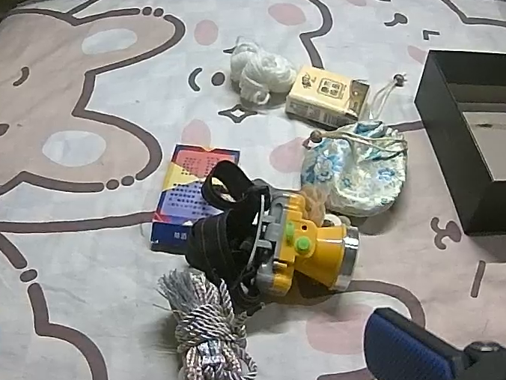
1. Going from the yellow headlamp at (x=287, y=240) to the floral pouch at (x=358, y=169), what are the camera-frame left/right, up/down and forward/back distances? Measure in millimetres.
Right: 77 millimetres, up: 56 millimetres, forward: 75 millimetres.
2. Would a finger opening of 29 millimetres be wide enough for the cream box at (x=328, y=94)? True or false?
False.
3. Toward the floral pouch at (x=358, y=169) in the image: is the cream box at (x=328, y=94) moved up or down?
Down.
